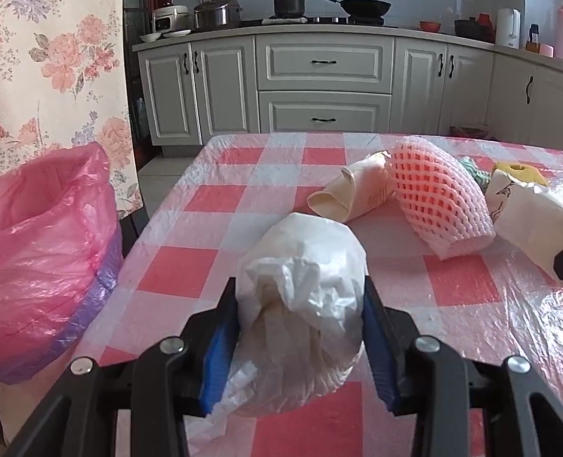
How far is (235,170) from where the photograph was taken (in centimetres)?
38.7

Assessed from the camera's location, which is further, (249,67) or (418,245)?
(249,67)

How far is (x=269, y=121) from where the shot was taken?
171.7 cm

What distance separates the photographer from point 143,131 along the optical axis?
6.486 ft

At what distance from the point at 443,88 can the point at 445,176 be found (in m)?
1.57

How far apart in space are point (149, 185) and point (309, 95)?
3.431ft

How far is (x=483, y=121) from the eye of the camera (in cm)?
145.2

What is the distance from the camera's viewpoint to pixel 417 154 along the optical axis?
0.24 m

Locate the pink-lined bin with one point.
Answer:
(15, 250)

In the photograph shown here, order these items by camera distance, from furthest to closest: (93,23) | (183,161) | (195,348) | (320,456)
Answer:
(183,161) > (93,23) > (320,456) > (195,348)

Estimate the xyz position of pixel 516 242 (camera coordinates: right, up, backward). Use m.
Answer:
(0.140, -0.011, -0.151)

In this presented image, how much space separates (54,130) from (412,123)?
164.9 centimetres

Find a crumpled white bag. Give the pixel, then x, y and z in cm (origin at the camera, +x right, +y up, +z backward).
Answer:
(301, 306), at (0.6, -2.4, -9.6)

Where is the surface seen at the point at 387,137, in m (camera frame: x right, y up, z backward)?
(0.161, 0.138, -0.450)

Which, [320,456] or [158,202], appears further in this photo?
[158,202]

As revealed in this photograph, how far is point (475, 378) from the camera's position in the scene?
0.06m

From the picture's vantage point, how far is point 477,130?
4.682ft

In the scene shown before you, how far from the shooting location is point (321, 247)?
10.2 centimetres

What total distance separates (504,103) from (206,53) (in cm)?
162.7
